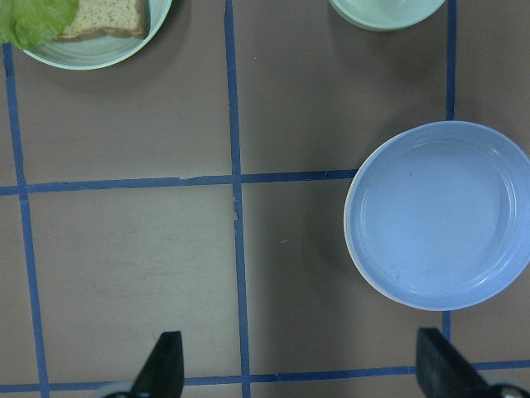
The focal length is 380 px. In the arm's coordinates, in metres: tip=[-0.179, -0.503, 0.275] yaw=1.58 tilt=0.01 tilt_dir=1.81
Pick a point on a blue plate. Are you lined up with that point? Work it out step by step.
Blue plate: pixel (439, 215)
Spot straight below the gripper: (275, 224)
Offset right in the image ≈ 0.186 m
Offset up in the image ≈ 0.009 m
Image right, in the arm's axes = (cos(yaw), sin(yaw)) = (cos(1.58), sin(1.58)) = (-0.009, 1.000)
Image up, in the arm's axes = (-sin(yaw), cos(yaw)) = (-1.000, -0.009)
Move = offset right * image right + offset up * image up = 0.186 * (-0.009, 1.000) + 0.009 * (-1.000, -0.009) = (-0.011, 0.186) m
New position = tip + move = (-0.179, -0.503) + (-0.011, 0.186) = (-0.190, -0.317) m
Distance to move = sqrt((-0.011)^2 + 0.186^2) = 0.186 m
Lined up (within 0.02 m)? 0.186 >= 0.02, so no
